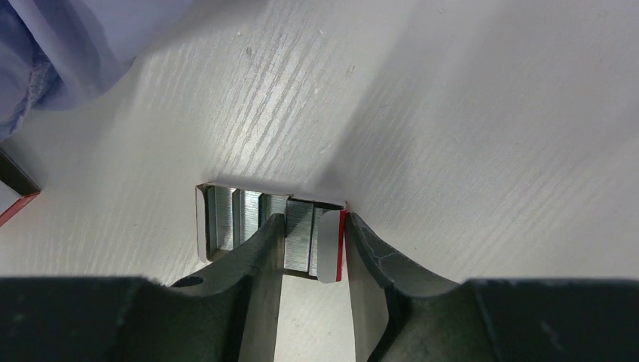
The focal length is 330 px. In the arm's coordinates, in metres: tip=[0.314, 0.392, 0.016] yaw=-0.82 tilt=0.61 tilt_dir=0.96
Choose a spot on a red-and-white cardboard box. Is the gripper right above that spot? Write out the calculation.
Red-and-white cardboard box: at (19, 188)
Where the gripper would land: (314, 218)
Gap right in the picture ≈ -0.155 m
Gap up in the picture ≈ 0.007 m
Picture right, in the arm's axes = (cos(yaw), sin(yaw)) = (cos(-0.82), sin(-0.82)) = (0.682, -0.731)
Picture up, in the arm's axes = (-sin(yaw), cos(yaw)) = (0.731, 0.682)
Move = gap right × picture right + gap up × picture up = -0.155 × (0.682, -0.731) + 0.007 × (0.731, 0.682) = (-0.101, 0.118) m
Goal = tip + move = (0.314, 0.392) + (-0.101, 0.118) = (0.213, 0.510) m
Distance to move = √((-0.101)² + 0.118²) = 0.155 m
Lined up (within 0.02 m)? 0.155 ≥ 0.02, so no
